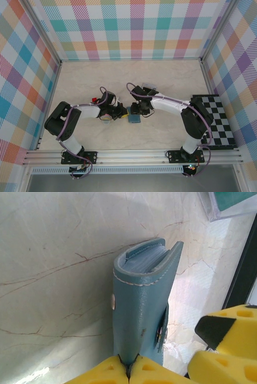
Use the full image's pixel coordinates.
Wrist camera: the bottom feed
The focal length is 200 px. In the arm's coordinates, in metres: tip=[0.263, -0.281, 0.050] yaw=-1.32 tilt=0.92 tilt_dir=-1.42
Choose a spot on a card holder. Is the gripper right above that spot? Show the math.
Card holder: at (141, 304)
Going straight down, the gripper lands at: (82, 340)
Error right in the picture ≈ 0.003 m
Error up in the picture ≈ 0.035 m
Picture right, in the arm's axes = (cos(yaw), sin(yaw)) = (cos(-1.32), sin(-1.32)) = (0.248, -0.969)
Picture up, in the arm's axes = (-sin(yaw), cos(yaw)) = (0.969, 0.248)
Move = error right × picture right + error up × picture up = 0.003 × (0.248, -0.969) + 0.035 × (0.969, 0.248) = (0.035, 0.006) m
New position = tip + move = (0.263, -0.281) + (0.035, 0.006) = (0.298, -0.275) m
Distance to move = √(0.035² + 0.006²) = 0.036 m
Lined up (within 0.02 m)? 0.036 ≥ 0.02, so no
